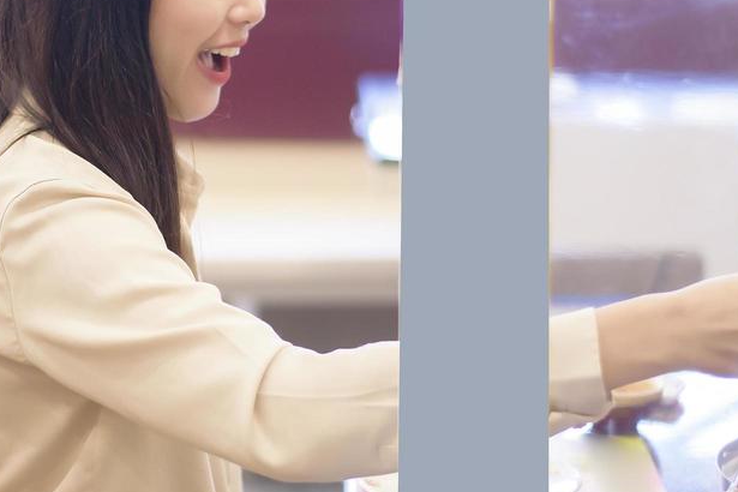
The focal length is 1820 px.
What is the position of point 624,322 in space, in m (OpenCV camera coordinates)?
(0.15, 0.04, 1.09)

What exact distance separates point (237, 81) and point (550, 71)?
122 inches

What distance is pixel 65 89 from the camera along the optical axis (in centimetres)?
144

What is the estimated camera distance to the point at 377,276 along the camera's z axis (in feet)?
11.6

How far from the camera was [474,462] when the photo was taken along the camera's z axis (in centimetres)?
94

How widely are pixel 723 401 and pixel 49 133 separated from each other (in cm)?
64

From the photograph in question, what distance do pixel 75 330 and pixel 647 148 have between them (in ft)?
1.41

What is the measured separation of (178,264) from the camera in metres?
1.28

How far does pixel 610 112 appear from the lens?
4.28 feet

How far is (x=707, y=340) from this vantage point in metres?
1.10

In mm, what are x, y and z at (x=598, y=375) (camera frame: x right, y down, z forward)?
(133, 75, 1075)

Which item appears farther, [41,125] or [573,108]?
[41,125]

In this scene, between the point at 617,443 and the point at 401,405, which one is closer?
the point at 401,405

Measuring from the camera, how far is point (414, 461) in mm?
940

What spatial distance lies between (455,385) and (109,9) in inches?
24.9

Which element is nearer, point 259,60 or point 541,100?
point 541,100

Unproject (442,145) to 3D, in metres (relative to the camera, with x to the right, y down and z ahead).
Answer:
(0.04, -0.05, 0.93)

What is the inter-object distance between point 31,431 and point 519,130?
2.12 ft

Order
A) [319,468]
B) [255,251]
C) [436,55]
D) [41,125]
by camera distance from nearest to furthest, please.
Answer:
[436,55], [319,468], [41,125], [255,251]

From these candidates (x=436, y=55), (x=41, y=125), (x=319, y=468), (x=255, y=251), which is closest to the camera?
(x=436, y=55)

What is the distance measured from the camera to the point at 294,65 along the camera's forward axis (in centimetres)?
400

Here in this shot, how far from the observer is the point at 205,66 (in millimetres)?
1517

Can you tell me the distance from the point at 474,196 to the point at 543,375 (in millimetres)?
98
